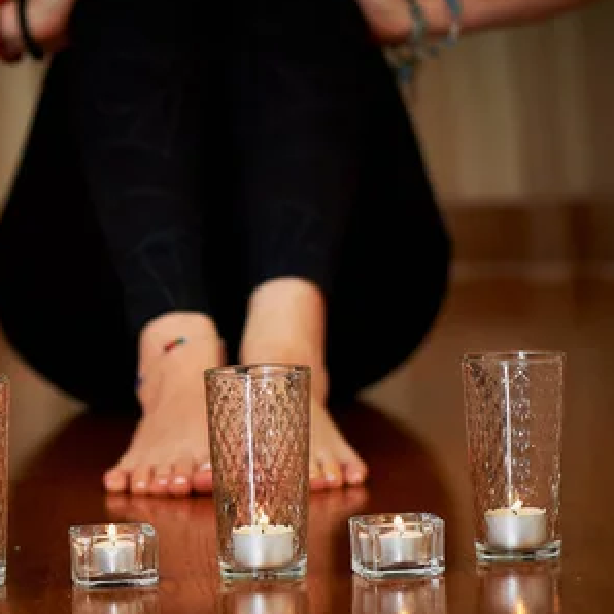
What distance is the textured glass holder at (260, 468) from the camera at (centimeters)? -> 179.6 cm or so.
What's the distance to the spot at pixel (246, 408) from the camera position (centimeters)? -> Roughly 180.5 cm from the viewpoint.
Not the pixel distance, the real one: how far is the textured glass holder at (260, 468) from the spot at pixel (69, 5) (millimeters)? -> That's roughly 794 mm.
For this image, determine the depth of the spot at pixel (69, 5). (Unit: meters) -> Its depth is about 2.481 m.
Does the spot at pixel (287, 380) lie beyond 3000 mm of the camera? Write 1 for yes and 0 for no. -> 0
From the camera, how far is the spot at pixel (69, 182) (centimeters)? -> Approximately 269.3 cm.
